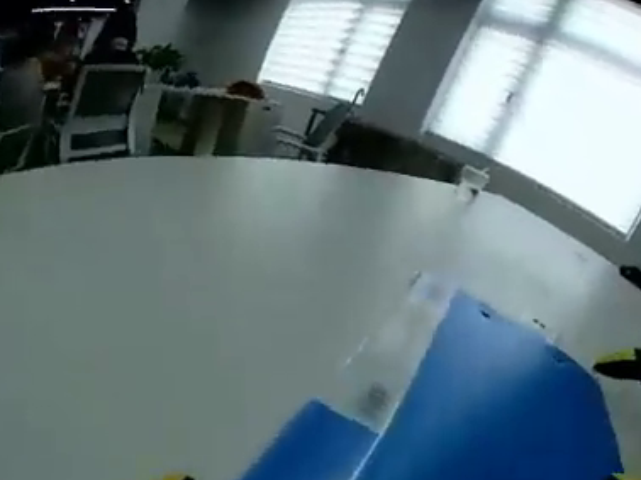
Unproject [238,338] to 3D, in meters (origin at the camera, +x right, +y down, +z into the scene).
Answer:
(-0.056, 0.062, 0.226)

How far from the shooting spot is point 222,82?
16.767 ft

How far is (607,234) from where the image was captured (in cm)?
178.5

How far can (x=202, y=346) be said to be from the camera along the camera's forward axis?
210 millimetres

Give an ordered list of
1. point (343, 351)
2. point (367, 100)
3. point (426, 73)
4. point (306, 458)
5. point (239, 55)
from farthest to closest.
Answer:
point (239, 55) → point (367, 100) → point (426, 73) → point (343, 351) → point (306, 458)

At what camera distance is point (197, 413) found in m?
0.16

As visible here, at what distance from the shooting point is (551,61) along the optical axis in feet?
6.50

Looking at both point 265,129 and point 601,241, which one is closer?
point 601,241

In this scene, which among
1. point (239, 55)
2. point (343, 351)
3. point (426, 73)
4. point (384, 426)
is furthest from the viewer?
point (239, 55)

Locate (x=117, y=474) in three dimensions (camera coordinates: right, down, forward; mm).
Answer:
(-100, 94, 118)

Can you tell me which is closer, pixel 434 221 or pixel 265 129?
pixel 434 221

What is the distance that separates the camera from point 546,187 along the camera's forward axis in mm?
2095

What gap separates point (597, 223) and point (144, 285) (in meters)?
2.49

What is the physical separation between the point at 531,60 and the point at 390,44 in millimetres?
1324

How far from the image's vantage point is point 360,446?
0.494ft

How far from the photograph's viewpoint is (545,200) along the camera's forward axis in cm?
210.8

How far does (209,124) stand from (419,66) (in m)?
1.94

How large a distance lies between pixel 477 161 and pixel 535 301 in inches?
90.31

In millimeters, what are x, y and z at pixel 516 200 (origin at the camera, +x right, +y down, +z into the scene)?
(1356, -329, 2267)

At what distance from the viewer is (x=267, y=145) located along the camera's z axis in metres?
3.25

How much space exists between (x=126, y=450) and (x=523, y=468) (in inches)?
8.48

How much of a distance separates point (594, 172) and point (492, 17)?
151.0cm

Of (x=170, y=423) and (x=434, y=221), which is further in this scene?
(x=434, y=221)
